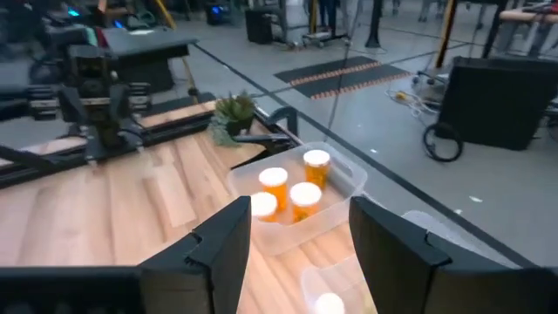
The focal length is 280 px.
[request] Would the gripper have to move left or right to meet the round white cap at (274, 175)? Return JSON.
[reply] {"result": "left"}
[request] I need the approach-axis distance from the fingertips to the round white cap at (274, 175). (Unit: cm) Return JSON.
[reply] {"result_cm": 33.2}
